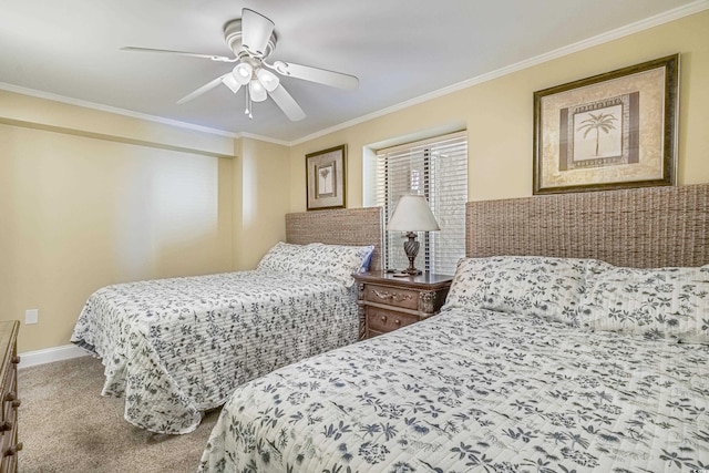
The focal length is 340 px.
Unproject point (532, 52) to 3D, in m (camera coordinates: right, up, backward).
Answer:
(1.15, 1.19, -2.18)

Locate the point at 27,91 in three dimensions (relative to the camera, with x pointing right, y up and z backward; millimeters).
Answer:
(-2606, 1155, -2688)

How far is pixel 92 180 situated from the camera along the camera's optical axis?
3139 millimetres

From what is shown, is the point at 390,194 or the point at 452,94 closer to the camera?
the point at 452,94

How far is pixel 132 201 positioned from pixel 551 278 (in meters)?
3.65

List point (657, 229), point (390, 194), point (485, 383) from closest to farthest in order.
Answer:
point (485, 383) < point (657, 229) < point (390, 194)

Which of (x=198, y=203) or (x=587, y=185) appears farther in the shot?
(x=198, y=203)

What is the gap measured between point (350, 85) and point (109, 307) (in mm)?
2068

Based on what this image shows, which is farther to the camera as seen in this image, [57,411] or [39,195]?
[39,195]

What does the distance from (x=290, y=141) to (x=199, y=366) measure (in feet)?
9.83

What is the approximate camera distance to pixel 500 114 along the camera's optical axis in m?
2.44

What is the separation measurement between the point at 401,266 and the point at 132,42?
264 cm

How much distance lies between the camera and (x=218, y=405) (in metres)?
2.09

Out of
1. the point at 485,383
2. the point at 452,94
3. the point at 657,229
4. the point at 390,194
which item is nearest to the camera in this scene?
the point at 485,383

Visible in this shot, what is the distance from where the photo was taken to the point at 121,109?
3.11 m

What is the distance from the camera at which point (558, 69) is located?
85.7 inches

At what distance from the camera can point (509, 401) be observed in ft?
2.97

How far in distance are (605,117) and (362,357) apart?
2.00m

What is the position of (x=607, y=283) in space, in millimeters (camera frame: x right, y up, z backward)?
(1205, -222, -1607)

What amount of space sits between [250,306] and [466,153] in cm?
200

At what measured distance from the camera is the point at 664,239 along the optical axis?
1782 mm

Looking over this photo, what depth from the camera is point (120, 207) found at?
329 centimetres

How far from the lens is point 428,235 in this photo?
122 inches
